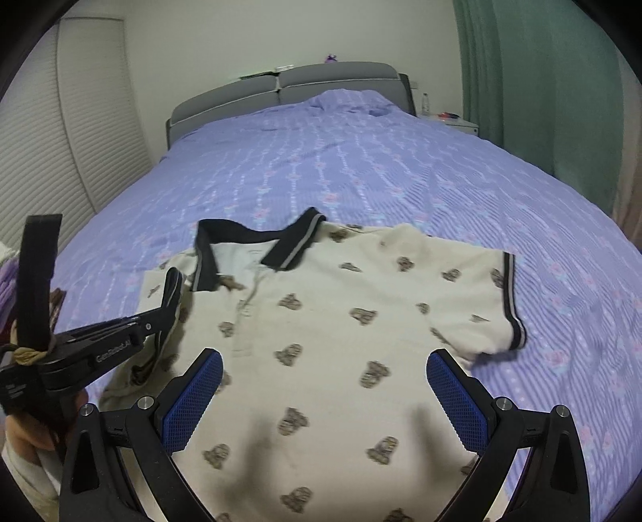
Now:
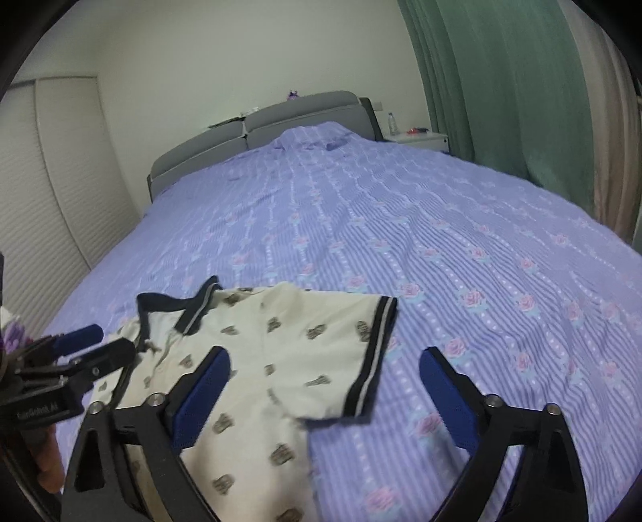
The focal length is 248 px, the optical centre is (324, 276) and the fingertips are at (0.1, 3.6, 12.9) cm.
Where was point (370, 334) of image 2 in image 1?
[502, 282]
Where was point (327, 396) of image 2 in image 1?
[497, 331]
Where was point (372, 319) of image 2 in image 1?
[503, 269]
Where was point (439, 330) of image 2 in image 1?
[543, 287]
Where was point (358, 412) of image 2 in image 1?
[520, 345]
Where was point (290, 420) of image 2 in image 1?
[462, 358]
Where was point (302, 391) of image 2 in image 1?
[471, 327]
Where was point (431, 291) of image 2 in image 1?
[529, 256]
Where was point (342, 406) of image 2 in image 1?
[511, 340]
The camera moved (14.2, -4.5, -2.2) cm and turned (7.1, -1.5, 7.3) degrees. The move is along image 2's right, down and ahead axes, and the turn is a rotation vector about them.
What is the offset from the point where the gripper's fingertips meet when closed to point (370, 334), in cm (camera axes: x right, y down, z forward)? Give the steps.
Same point in image 1: (502, 282)
Lens distortion: too large to triangulate
Depth ≈ 21.6 cm
Right of the camera ≈ 4.1 cm
Down from the camera ≈ 5.2 cm
Offset = (right, down, depth) - fingertips = (4.1, 5.2, 21.6) - (0.1, 3.6, 12.9) = (4.0, 1.6, 8.7) cm
Would closing now pinch that exact spot? no
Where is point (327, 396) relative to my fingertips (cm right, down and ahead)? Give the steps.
Same point in image 1: (497, 331)
Lens distortion: too large to triangulate
Depth ≈ 17.2 cm
Right of the camera ≈ 0.2 cm
Down from the camera ≈ 9.1 cm
Offset = (right, down, depth) - fingertips = (0.2, 9.1, 17.2) - (0.1, 3.6, 12.9) = (0.1, 5.5, 4.3) cm
Would closing now pinch that exact spot? no
